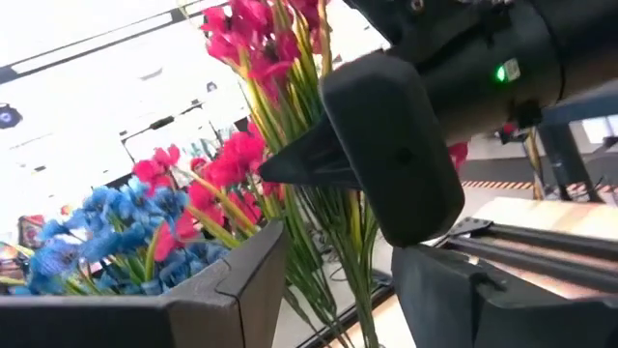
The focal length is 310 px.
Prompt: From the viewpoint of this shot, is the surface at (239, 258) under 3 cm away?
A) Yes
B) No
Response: B

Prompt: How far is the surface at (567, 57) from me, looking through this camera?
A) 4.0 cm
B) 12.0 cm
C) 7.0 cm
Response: B

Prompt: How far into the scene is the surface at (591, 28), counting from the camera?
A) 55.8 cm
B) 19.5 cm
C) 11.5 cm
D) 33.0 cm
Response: C

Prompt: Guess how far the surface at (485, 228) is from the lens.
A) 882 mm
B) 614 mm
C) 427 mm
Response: B

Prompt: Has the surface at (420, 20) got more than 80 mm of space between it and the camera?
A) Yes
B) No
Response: A

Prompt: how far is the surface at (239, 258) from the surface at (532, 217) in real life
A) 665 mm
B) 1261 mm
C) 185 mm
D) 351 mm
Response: A

